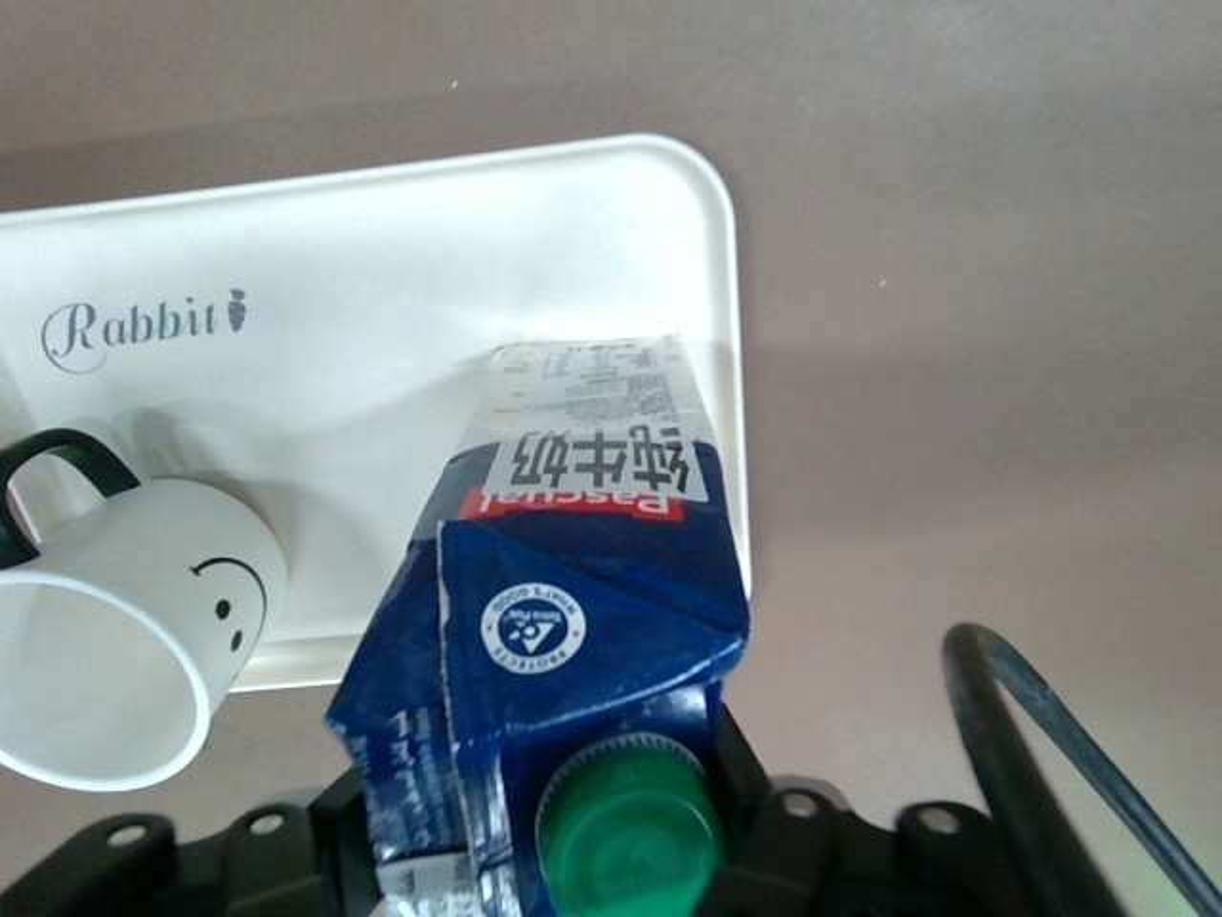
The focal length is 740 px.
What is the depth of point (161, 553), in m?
0.27
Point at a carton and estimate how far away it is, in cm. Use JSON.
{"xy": [562, 610], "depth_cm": 13.2}
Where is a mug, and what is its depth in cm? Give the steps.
Location: (119, 639)
Edges: (143, 484), (143, 786)
Apparent size = 786 - 484 = 302 px
True size: about 11.5 cm
Distance = focal length * true size / apparent size = 740 * 11.5 / 302 = 28.2 cm
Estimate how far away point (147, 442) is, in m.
0.31
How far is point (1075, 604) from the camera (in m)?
0.35
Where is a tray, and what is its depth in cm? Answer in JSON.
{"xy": [382, 270], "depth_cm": 27.9}
